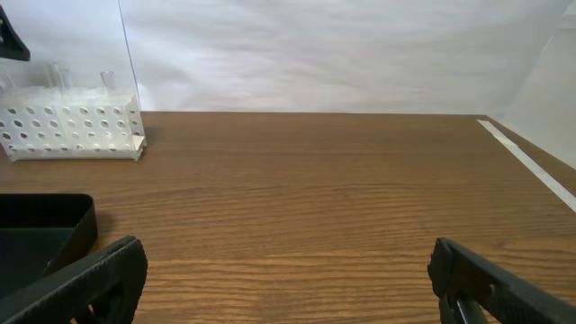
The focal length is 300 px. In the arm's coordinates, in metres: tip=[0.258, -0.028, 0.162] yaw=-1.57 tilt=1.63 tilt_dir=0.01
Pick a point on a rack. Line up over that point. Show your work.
Rack: at (73, 130)
Spot straight below the gripper: below the image
Offset right in the image ≈ -0.320 m
Offset up in the image ≈ 0.287 m
Image right, in the arm's axes = (cos(yaw), sin(yaw)) = (cos(-1.57), sin(-1.57)) = (0.001, -1.000)
Image up, in the arm's axes = (-sin(yaw), cos(yaw)) = (1.000, 0.001)
Move = offset right · image right + offset up · image up = -0.320 · (0.001, -1.000) + 0.287 · (1.000, 0.001) = (0.287, 0.320) m
Goal = tip + move = (0.258, -0.028) + (0.287, 0.320) = (0.545, 0.292) m
Length of the move = √(0.287² + 0.320²) = 0.430 m
Already lined up (within 0.02 m)? 0.430 ≥ 0.02, so no
